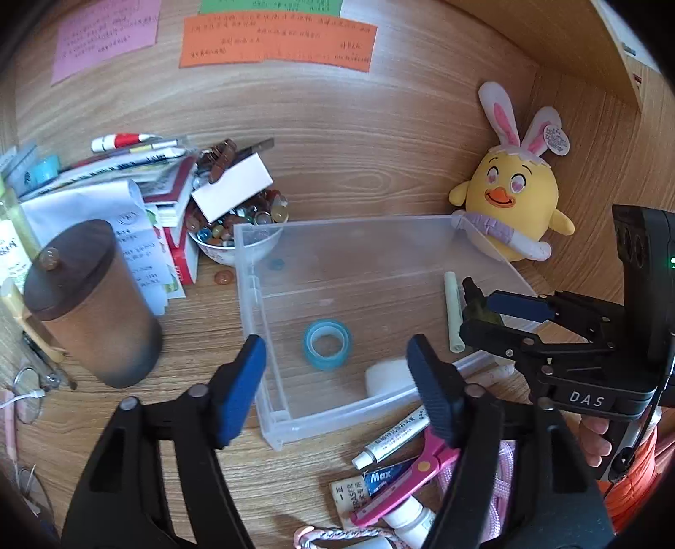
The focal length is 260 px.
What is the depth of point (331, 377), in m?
0.20
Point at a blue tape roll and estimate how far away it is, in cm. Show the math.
Position in the image: (324, 327)
Endpoints: (326, 319), (326, 369)
Span in pixels = 369 − 319 = 50 px
True span ≈ 4.2 cm
Depth = focal length × true span ÷ span in pixels = 260 × 4.2 ÷ 50 = 21.8 cm
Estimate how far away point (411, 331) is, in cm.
24.4
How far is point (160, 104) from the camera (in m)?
0.18
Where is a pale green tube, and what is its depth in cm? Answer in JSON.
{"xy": [451, 286], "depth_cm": 27.1}
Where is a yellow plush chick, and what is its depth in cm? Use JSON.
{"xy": [511, 191], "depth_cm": 28.3}
